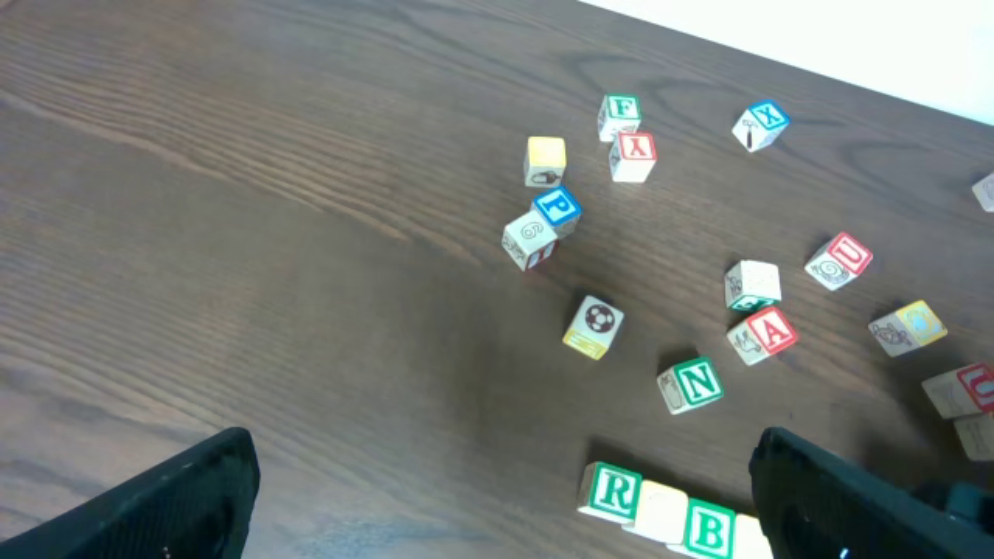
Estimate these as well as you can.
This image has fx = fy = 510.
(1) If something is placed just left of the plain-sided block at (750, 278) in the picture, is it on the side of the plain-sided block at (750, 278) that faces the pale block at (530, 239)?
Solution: yes
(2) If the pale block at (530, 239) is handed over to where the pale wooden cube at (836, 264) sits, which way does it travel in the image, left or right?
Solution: right
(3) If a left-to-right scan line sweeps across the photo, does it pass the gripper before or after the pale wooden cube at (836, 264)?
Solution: before
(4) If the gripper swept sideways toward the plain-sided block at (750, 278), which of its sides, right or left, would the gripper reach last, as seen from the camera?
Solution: right
